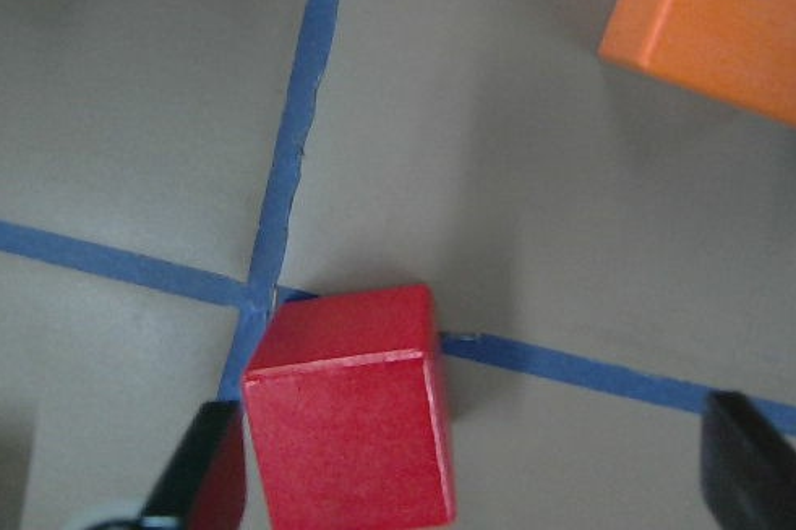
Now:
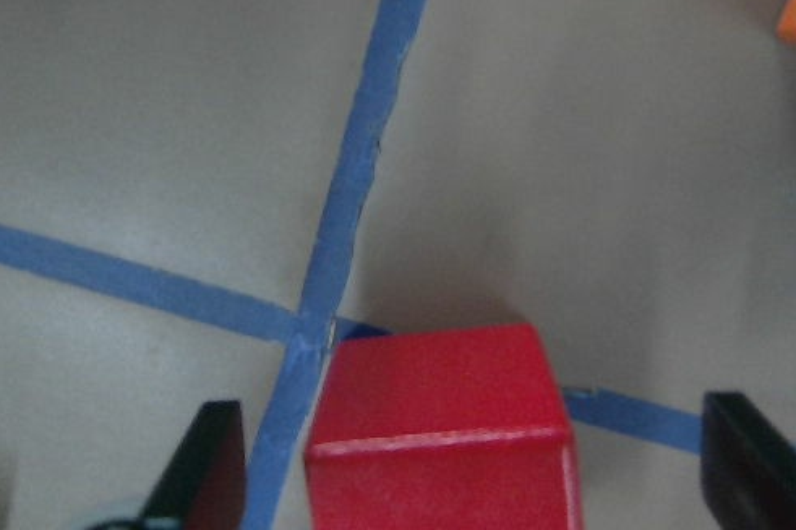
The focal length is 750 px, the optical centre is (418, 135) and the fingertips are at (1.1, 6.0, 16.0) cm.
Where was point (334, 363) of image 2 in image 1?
[274, 319]
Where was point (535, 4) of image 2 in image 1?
[416, 39]
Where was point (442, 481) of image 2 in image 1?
[339, 393]
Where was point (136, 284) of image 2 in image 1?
[123, 266]
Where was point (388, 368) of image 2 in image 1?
[311, 319]
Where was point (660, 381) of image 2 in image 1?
[528, 326]
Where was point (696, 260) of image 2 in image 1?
[549, 231]
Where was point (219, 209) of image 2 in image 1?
[183, 206]
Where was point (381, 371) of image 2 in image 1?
[306, 321]
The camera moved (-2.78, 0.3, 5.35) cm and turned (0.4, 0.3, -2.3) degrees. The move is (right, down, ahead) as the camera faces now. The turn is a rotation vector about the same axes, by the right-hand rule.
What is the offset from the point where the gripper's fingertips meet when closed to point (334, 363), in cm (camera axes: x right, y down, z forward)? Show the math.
In image 1: (274, 319)
Lens distortion: small
Corrected for the turn = (274, 319) rotated by (-0.4, -0.3, 2.3) degrees = (262, 319)
Shift in x = 262 - 334 = -72 px
Pixels from centre = 262 - 418 = -156 px
Depth = (focal length * move right - pixels from centre * move ahead) / shift = (750 * (-2.78) - (-156) * 5.35) / (-72) = (-2085 - (-834.6)) / (-72) = -1250.4 / (-72) = 17.4 cm
Right of the camera = (x - centre x) * depth / focal length = (334 - 418) * 17.4 / 750 = -1.9 cm
Down from the camera = (y - centre y) * depth / focal length = (363 - 135) * 17.4 / 750 = 5.3 cm
From the fingertips = (right, down, depth) - fingertips = (-1.9, 5.3, 17.4) - (1.1, 6.0, 16.0) = (-3.0, -0.7, 1.4) cm
Would closing now pinch that exact spot? maybe
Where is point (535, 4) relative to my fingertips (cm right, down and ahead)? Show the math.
In image 1: (416, 39)
Lens distortion: small
Corrected for the turn = (416, 39) rotated by (-0.4, -0.3, 2.3) degrees = (416, 44)
Shift in x = 416 - 535 = -119 px
Pixels from centre = 416 - 418 = -2 px
Depth = (focal length * move right - pixels from centre * move ahead) / shift = (750 * (-2.78) - (-2) * 5.35) / (-119) = (-2085 - (-10.7)) / (-119) = -2074.3 / (-119) = 17.4 cm
Right of the camera = (x - centre x) * depth / focal length = (535 - 418) * 17.4 / 750 = 2.7 cm
Down from the camera = (y - centre y) * depth / focal length = (4 - 135) * 17.4 / 750 = -3.0 cm
From the fingertips = (right, down, depth) - fingertips = (2.7, -3.0, 17.4) - (1.1, 6.0, 16.0) = (1.6, -9.0, 1.4) cm
Would closing now pinch that exact spot? no
